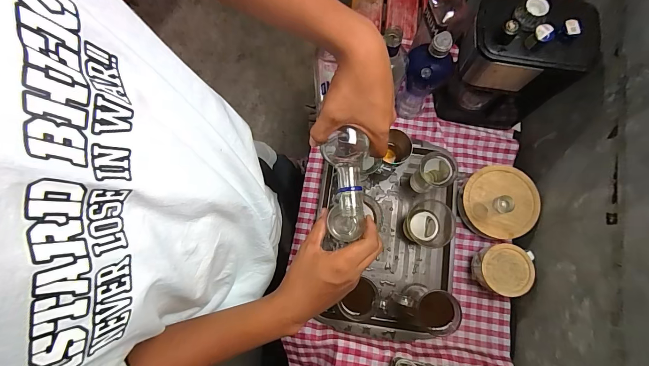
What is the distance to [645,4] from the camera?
50.2 centimetres

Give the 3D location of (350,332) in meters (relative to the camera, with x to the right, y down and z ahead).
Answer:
(0.053, 0.303, 0.643)

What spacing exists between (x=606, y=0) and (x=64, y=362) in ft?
2.948

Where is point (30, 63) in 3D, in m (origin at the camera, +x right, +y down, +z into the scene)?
(-0.155, -0.063, 0.167)

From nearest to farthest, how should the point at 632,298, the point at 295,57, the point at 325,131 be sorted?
the point at 325,131
the point at 632,298
the point at 295,57

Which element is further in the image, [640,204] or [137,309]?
[640,204]

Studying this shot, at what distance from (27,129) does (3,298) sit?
0.088 meters

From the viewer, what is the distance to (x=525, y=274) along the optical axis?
615 mm

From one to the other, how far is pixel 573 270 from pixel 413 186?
12.60 inches

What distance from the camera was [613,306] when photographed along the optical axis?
18.07 inches

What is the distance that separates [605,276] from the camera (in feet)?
1.579

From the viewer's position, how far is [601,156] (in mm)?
532

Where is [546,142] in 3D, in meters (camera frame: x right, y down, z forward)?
(0.489, -0.088, 0.698)

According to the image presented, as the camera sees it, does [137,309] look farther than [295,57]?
No

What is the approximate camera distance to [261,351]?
1374mm

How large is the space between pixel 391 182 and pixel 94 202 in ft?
1.999

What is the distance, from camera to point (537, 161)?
28.25 inches

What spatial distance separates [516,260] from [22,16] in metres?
0.739

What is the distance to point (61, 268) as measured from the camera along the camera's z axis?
0.186 metres

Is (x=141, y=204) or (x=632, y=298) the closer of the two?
(x=141, y=204)

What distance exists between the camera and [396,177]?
734 millimetres

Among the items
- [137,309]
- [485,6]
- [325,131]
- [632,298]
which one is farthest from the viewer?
[485,6]

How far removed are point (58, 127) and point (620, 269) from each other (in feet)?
2.175
